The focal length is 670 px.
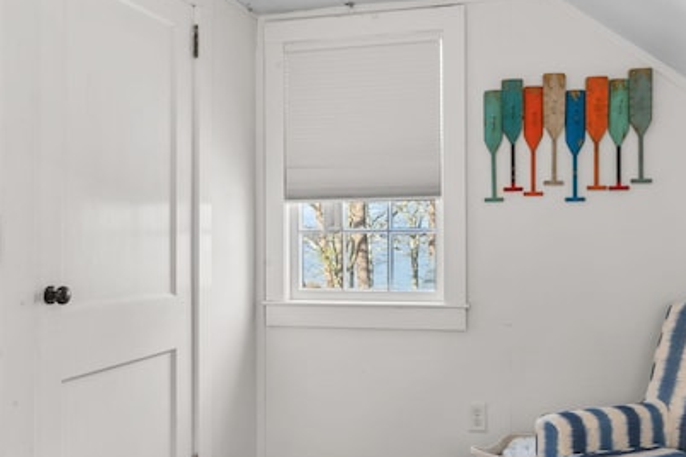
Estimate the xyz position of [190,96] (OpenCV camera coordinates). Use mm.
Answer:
(-568, -493, 2632)

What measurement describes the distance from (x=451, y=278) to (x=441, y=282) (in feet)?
0.29

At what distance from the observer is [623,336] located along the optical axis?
2576 millimetres

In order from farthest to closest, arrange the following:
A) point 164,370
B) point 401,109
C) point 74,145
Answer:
point 401,109
point 164,370
point 74,145

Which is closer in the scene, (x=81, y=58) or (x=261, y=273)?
(x=81, y=58)

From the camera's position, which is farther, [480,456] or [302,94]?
[302,94]

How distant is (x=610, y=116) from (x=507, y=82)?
44cm

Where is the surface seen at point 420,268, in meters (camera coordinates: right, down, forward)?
(0.35, 0.18, 2.96)

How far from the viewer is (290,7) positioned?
3058 mm

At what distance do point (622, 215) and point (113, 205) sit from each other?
188 centimetres

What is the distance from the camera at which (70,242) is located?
2.05 meters

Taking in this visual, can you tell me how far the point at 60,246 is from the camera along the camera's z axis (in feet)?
6.60

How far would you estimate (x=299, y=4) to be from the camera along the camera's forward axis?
9.88 feet

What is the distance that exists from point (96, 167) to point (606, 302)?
193 cm

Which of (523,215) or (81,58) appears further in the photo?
(523,215)

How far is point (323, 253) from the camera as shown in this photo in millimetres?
3111

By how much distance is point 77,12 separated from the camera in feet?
6.93

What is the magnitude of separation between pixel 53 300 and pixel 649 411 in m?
1.90

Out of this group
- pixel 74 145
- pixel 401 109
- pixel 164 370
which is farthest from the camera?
pixel 401 109

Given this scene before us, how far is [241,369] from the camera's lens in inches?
116

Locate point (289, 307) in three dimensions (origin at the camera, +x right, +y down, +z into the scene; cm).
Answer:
(-24, 36, 303)

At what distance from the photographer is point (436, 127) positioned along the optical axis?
288cm

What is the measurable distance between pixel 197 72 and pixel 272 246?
2.74 ft
